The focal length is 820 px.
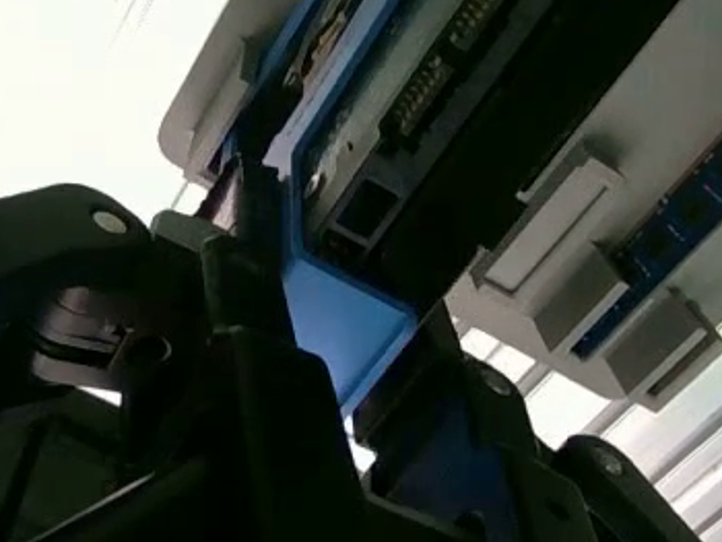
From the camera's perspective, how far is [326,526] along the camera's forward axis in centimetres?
7.2

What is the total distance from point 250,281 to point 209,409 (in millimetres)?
26

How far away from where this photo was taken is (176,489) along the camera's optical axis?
0.078 m

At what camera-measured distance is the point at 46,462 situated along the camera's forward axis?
126.7cm

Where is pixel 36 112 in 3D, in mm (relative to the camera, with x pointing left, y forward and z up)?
(106, 259, 52)

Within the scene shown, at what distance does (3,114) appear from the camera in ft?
0.846

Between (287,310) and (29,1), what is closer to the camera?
(287,310)

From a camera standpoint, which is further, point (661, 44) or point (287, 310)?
point (661, 44)

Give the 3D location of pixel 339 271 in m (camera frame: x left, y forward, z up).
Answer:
(0.003, 0.115, 0.000)

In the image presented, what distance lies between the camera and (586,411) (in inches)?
13.43

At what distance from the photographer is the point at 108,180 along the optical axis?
0.273 m

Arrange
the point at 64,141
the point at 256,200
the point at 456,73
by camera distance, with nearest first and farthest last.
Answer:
the point at 456,73
the point at 256,200
the point at 64,141

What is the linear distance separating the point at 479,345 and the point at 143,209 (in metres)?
0.135

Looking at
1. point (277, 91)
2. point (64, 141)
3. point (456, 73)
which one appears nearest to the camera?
point (456, 73)

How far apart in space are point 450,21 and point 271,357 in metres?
0.050

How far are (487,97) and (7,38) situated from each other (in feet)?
0.637

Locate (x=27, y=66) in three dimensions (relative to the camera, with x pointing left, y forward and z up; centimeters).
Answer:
(10.6, 25.1, 6.5)

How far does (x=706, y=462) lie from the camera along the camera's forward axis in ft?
1.180

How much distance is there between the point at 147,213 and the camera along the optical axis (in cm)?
28.0

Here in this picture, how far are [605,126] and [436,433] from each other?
0.583ft

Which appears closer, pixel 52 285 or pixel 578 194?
pixel 52 285

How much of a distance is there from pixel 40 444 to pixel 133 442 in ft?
4.220

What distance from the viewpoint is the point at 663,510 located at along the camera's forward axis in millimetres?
116
